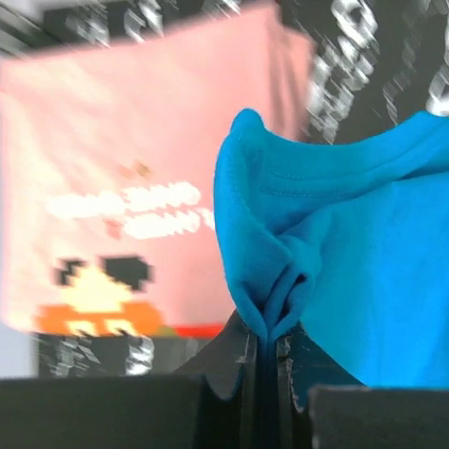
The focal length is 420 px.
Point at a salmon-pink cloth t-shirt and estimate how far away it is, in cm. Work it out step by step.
Location: (112, 132)
Endpoints: (151, 40), (163, 333)
Apparent span = √((163 - 151)² + (333 - 40)²) = 293 px
Real span ≈ 21.9 cm
Depth = focal length × real span / apparent span = 420 × 21.9 / 293 = 31.4 cm
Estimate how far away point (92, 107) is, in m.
0.315
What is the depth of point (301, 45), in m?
0.288
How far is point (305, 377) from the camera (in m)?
0.081
